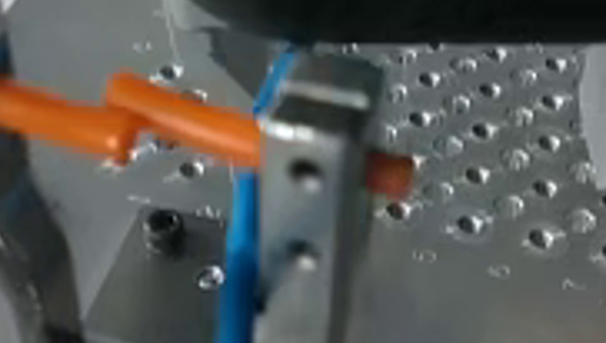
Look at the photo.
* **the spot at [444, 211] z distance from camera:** 0.284 m
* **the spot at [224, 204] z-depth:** 0.283 m
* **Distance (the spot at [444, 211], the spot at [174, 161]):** 0.079 m
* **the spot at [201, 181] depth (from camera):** 0.289 m
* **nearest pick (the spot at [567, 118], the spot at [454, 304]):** the spot at [454, 304]
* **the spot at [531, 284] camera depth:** 0.267 m
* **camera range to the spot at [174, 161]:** 0.294 m
